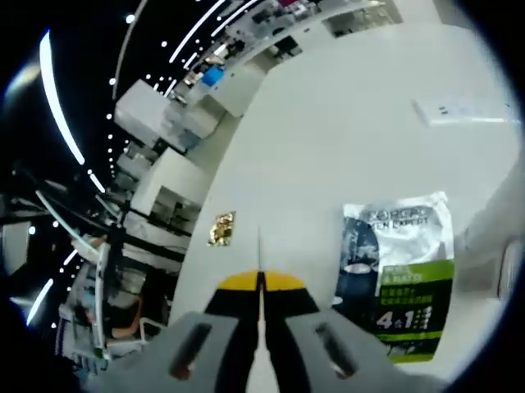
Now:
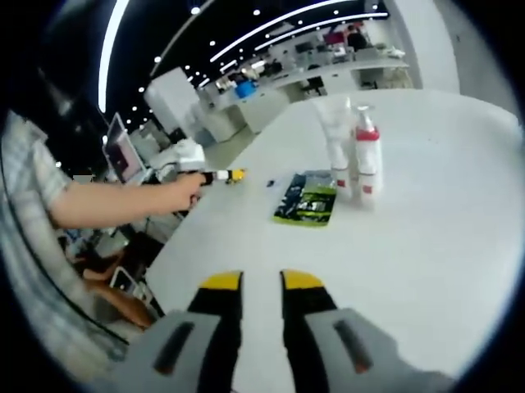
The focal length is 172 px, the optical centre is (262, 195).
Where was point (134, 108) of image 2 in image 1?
[110, 136]
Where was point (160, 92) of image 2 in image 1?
[128, 111]
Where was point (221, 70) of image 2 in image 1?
[185, 67]
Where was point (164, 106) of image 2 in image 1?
[137, 123]
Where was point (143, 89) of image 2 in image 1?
[111, 115]
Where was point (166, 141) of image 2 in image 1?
[153, 154]
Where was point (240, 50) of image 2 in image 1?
[197, 41]
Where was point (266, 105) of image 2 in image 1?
[240, 84]
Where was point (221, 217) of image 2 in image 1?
hidden
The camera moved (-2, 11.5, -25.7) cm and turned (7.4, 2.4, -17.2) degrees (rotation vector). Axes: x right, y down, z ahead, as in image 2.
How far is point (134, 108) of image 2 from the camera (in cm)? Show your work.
Same point in image 1: (110, 136)
Lens distortion: too large to triangulate
Depth ≈ 365.1 cm
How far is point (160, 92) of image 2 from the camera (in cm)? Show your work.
Same point in image 1: (128, 111)
Lens distortion: too large to triangulate
Depth ≈ 310.8 cm
